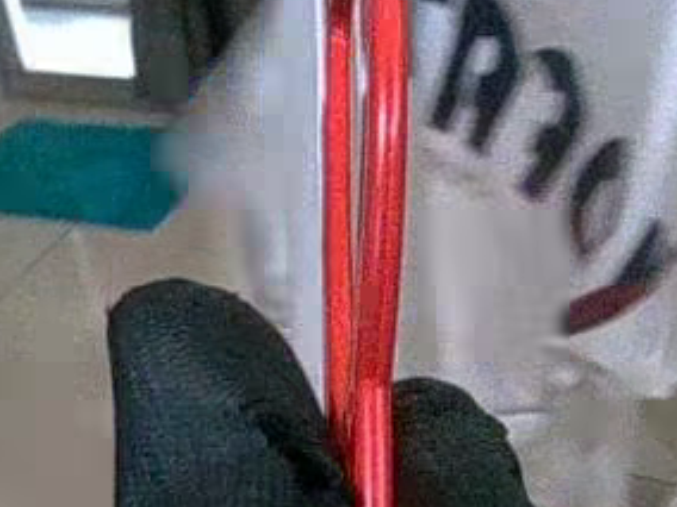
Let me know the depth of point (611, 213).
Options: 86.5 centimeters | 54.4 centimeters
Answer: 54.4 centimeters
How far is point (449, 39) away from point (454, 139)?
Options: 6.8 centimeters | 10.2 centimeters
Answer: 6.8 centimeters
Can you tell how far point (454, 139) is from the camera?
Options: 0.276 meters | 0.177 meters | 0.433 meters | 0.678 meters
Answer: 0.678 meters
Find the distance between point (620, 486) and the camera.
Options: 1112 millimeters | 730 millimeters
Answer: 730 millimeters
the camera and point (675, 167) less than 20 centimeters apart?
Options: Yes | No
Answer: No
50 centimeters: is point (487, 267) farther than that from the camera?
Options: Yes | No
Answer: Yes
